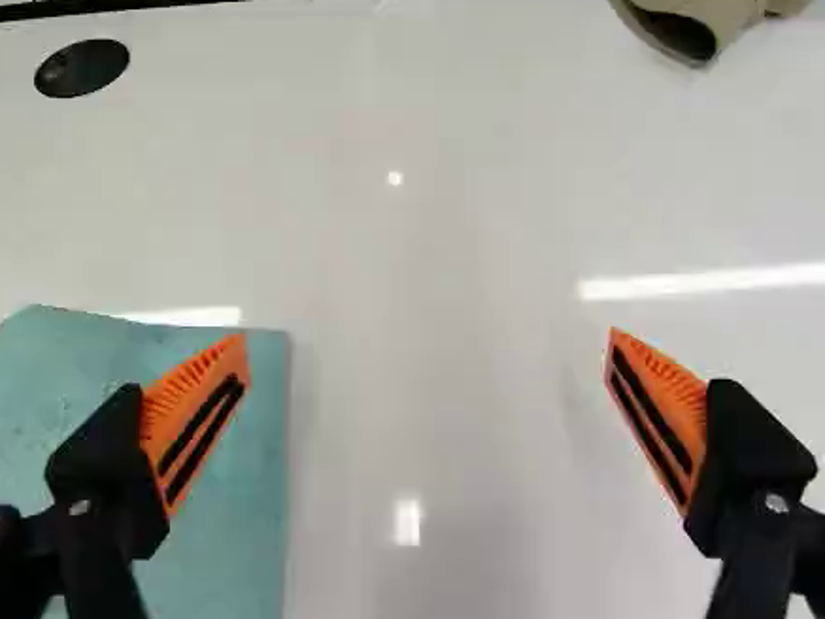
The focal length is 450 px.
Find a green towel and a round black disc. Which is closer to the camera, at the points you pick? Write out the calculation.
Green towel: pixel (50, 365), depth ≈ 23.6 cm
Round black disc: pixel (84, 66), depth ≈ 44.0 cm
Compare the depths: 23.6 < 44.0
Closer: green towel
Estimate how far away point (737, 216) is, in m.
0.33
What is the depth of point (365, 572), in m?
0.22
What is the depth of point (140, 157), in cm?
37.6
